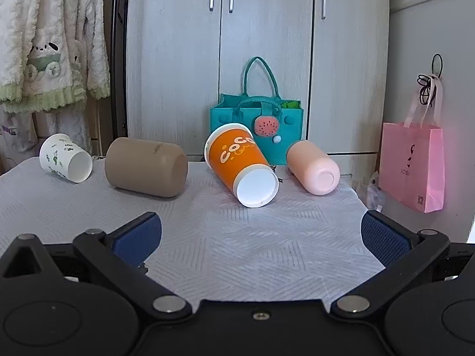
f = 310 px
Is the breadth of the orange cup at (234,155) smaller than 110 millimeters? (Y/N)
Y
When you look at this picture and think about how far things are from the camera, which would you say is nearer, the orange cup at (234,155) or the pink bag at (413,149)? Reply in plain English.
The orange cup is the nearer one.
Not the pixel distance, the real one: how far is the pink bag at (413,149) from the teal bag at (276,145)? Reply in plain English.
Best guess: 459 millimeters.
